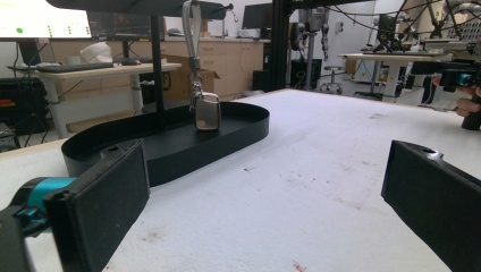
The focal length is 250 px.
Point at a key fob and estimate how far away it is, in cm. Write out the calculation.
Pixel: (208, 103)
Opposite edges: (207, 92), (207, 129)
Size in pixels = 129 − 92 = 37 px
Real size ≈ 6.0 cm
Distance from the camera = focal length × real size ÷ size in pixels = 250 × 6.0 ÷ 37 = 40.5 cm
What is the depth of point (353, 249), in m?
0.17
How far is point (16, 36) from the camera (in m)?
1.26
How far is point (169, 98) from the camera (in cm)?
243.8
